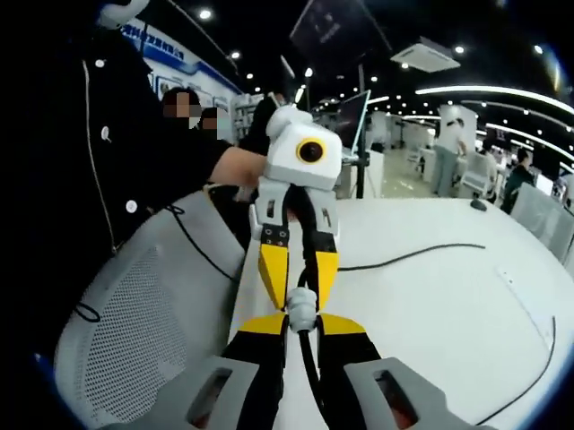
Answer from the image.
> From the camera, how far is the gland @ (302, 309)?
11.0 centimetres
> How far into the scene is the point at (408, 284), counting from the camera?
28.2 centimetres
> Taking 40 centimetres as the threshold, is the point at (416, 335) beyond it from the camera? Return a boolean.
false
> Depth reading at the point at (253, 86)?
403.3 centimetres
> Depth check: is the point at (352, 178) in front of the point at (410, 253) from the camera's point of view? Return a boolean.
false
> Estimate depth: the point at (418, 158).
346.4 centimetres
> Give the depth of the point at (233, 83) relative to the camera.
326.7 centimetres
